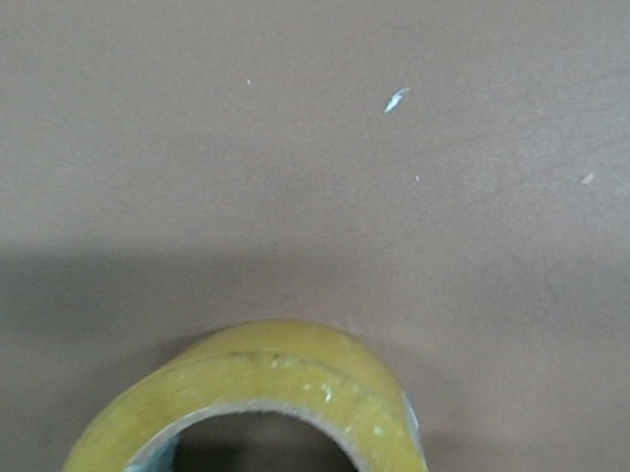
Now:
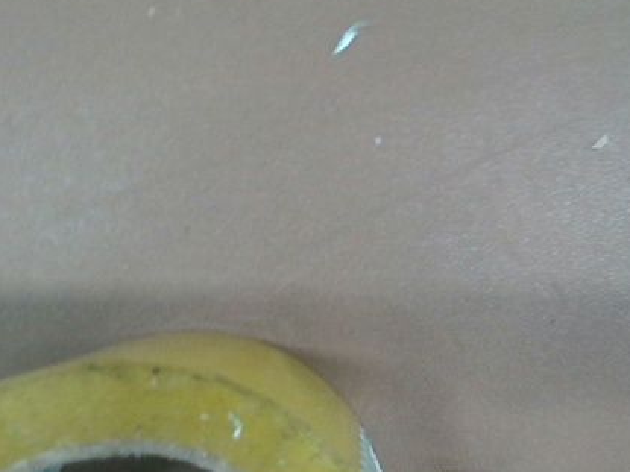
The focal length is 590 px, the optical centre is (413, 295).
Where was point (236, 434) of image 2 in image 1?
[327, 398]
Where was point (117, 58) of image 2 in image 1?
[223, 117]
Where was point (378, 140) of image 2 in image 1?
[417, 177]
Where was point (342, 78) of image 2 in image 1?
[390, 130]
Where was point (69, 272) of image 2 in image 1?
[190, 276]
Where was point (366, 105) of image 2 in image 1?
[408, 151]
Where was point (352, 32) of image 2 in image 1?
[399, 95]
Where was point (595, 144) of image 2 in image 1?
[584, 180]
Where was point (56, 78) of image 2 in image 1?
[179, 132]
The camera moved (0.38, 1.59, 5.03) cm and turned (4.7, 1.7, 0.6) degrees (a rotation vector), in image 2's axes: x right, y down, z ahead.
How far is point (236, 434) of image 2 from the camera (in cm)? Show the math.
In image 1: (327, 398)
Lens distortion: small
Without the rotation = (327, 398) rotated by (-4.7, -1.7, -0.6) degrees = (309, 450)
Disparity in x = 309 - 236 = 73 px
Pixels from centre = 309 - 413 = -104 px
Depth = (focal length · move right - pixels from centre · move ahead) / disparity = (590 · 0.38 - (-104) · 5.03) / 73 = (224.2 - (-523.12)) / 73 = 747.32 / 73 = 10.2 cm
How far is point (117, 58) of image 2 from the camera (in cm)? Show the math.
In image 1: (223, 117)
Lens distortion: small
Without the rotation = (223, 117) rotated by (-4.7, -1.7, -0.6) degrees = (206, 169)
Disparity in y = 169 - 58 = 111 px
Pixels from centre = 169 - 295 = -126 px
Depth = (focal length · move down - pixels from centre · move ahead) / disparity = (590 · 1.59 - (-126) · 5.03) / 111 = (938.1 - (-633.78)) / 111 = 1571.88 / 111 = 14.2 cm
